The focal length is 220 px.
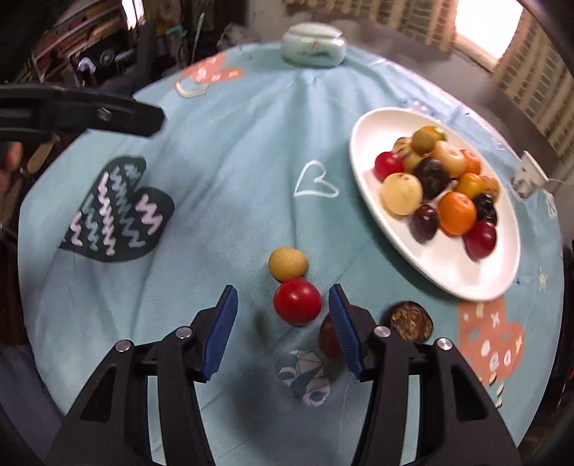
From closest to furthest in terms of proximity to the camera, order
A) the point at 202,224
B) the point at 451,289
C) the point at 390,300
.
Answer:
1. the point at 451,289
2. the point at 390,300
3. the point at 202,224

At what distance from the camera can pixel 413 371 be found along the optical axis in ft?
0.198

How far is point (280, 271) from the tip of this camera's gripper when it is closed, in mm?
25

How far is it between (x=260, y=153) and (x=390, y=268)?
0.168m

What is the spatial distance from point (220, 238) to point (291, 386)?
12.8 centimetres

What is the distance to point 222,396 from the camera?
12.1 cm

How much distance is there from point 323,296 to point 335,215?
7.1 cm

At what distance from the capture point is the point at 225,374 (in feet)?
0.426

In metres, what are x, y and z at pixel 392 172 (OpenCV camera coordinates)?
(0.103, -0.058, 0.186)

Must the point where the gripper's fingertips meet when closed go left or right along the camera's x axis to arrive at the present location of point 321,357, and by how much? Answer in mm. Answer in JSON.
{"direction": "right", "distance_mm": 26}

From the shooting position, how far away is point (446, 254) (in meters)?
0.171

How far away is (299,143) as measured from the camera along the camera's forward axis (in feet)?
0.742

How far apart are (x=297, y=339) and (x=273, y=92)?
31.9 cm

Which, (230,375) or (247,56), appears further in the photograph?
(247,56)

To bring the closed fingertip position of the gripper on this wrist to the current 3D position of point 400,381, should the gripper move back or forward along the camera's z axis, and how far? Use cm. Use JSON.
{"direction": "back", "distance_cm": 8.0}

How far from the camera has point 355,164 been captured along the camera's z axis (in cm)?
17.4

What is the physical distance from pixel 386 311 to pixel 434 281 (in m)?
0.045

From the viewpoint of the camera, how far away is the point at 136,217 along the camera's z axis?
0.178 m

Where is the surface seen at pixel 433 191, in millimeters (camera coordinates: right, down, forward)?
(143, -41, 175)

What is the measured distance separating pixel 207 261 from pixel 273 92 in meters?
0.266

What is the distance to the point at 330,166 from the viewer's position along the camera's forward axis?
0.216m

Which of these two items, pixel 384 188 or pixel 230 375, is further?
pixel 384 188

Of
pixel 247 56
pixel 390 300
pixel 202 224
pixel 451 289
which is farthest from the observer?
pixel 247 56

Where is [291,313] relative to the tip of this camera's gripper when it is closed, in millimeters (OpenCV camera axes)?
(3, 14, 5)

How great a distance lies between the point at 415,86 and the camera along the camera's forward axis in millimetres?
350

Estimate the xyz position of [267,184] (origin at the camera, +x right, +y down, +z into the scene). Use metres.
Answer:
(-0.016, -0.046, 0.202)
